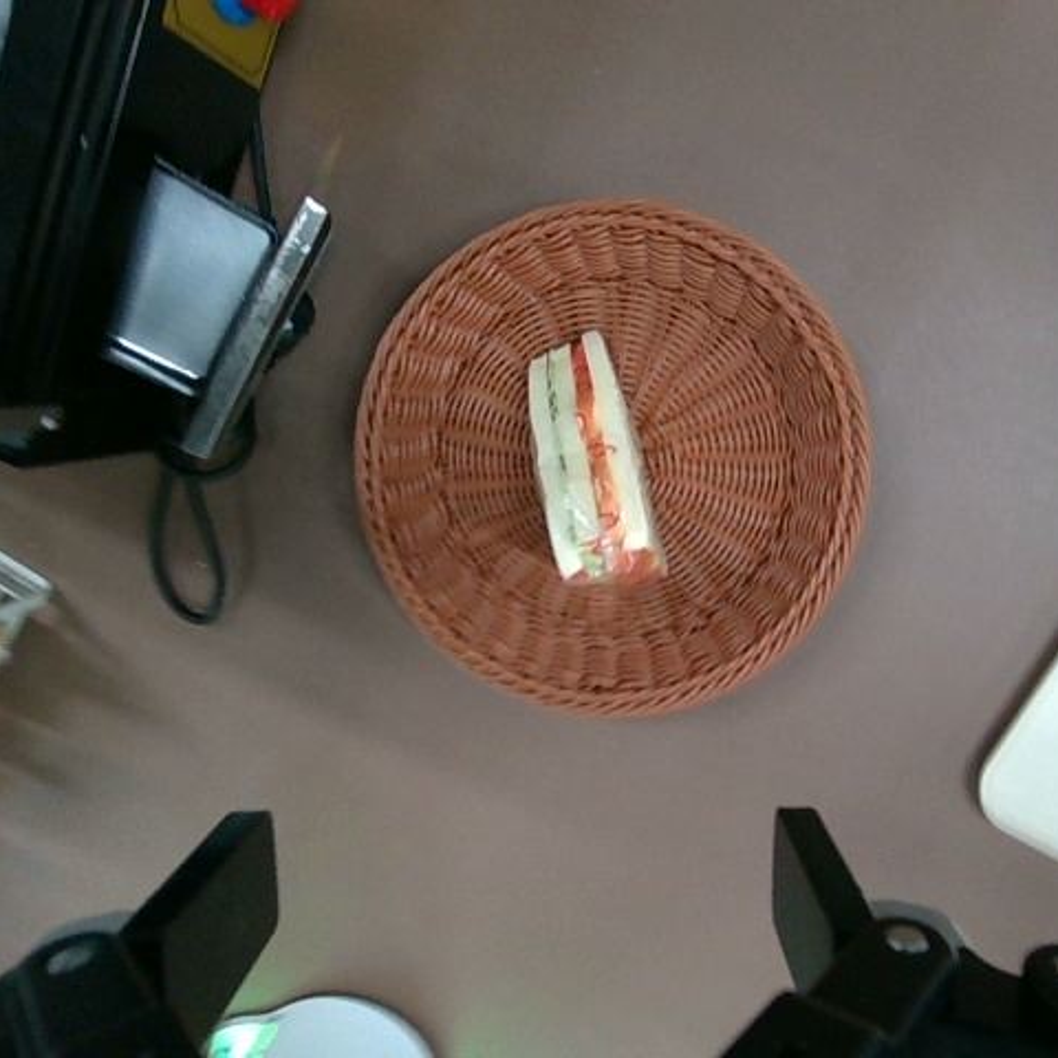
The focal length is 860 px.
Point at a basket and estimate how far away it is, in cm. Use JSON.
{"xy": [735, 369], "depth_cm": 50.9}
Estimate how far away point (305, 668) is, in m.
0.579
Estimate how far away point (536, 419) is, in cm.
47.3
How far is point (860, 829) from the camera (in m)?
0.580
